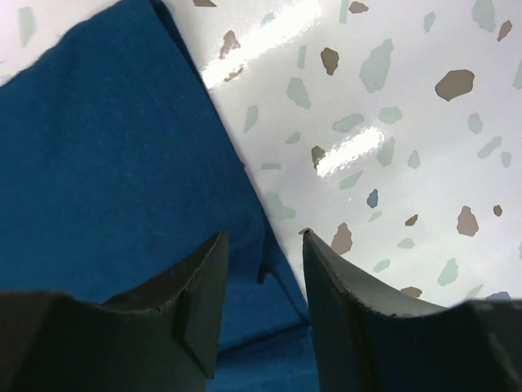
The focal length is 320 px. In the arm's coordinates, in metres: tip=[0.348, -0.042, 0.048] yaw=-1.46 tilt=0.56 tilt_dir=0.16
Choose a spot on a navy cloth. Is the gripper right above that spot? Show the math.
Navy cloth: pixel (122, 171)
Spot straight below the gripper: (267, 210)
Offset right in the image ≈ -0.081 m
Offset up in the image ≈ 0.023 m
Image right, in the arm's axes = (cos(yaw), sin(yaw)) = (cos(-1.46), sin(-1.46)) = (0.111, -0.994)
Image up, in the arm's axes = (-sin(yaw), cos(yaw)) = (0.994, 0.111)
Move = offset right × image right + offset up × image up = -0.081 × (0.111, -0.994) + 0.023 × (0.994, 0.111) = (0.014, 0.083) m
Target = tip + move = (0.348, -0.042) + (0.014, 0.083) = (0.362, 0.041) m
Distance to move = √(0.014² + 0.083²) = 0.084 m
Lined up (within 0.02 m)? 0.084 ≥ 0.02, so no
